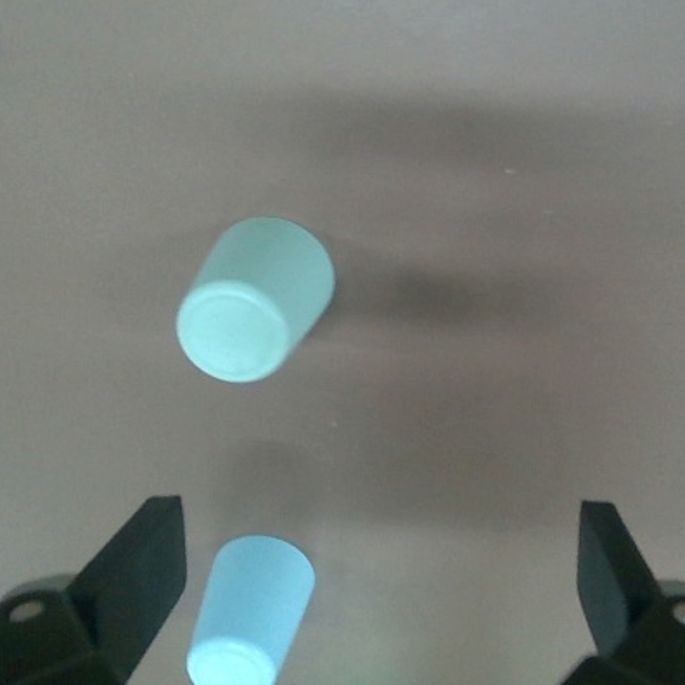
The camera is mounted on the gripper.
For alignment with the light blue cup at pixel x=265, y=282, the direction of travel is left.
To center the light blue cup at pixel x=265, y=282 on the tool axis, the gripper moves 71 millimetres left and 34 millimetres up.
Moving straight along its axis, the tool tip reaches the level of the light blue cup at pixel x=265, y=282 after 177 millimetres.
